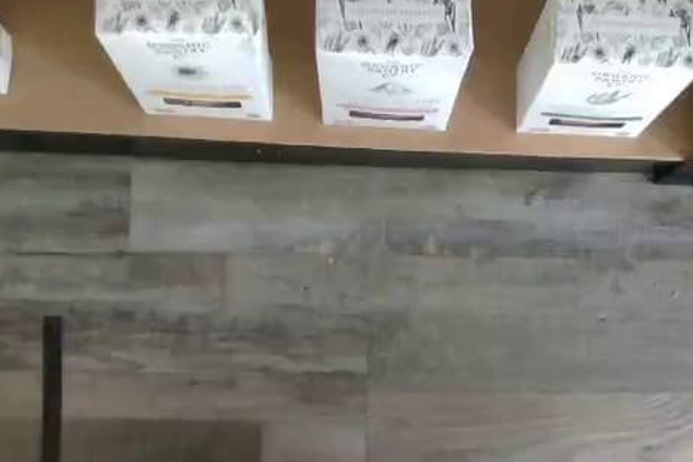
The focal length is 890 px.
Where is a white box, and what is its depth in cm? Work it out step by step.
Location: (393, 40)
Endpoints: (317, 56), (470, 56)
Apparent size = 470 - 317 = 153 px
Physical size ≈ 12.0 cm
Depth = focal length * physical size / apparent size = 890 * 12.0 / 153 = 69.8 cm
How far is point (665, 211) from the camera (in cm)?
97.2
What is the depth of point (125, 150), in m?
0.916
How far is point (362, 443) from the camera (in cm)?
92.7
